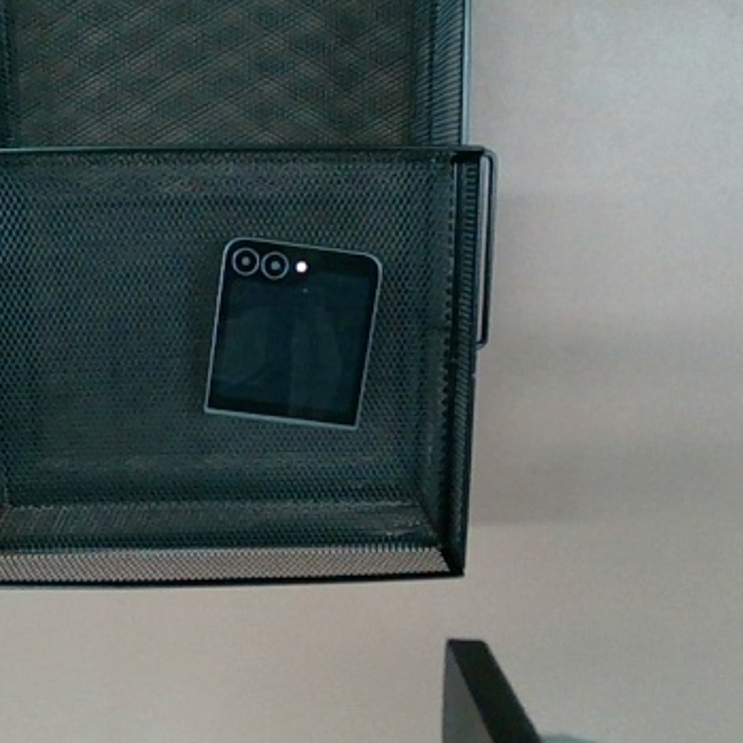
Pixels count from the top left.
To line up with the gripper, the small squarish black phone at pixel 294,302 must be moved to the left in this image.
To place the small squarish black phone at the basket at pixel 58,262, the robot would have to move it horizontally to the left in the image.
